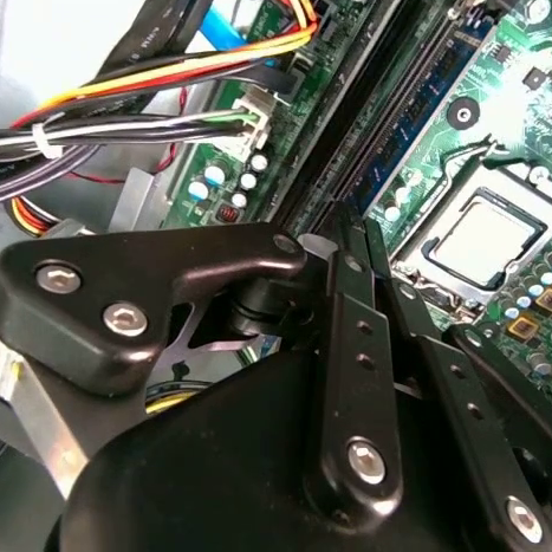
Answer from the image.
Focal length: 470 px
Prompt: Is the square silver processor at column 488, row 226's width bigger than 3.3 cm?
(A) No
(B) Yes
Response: (B) Yes

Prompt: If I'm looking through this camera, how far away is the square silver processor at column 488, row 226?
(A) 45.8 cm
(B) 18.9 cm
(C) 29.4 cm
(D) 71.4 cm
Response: (B) 18.9 cm

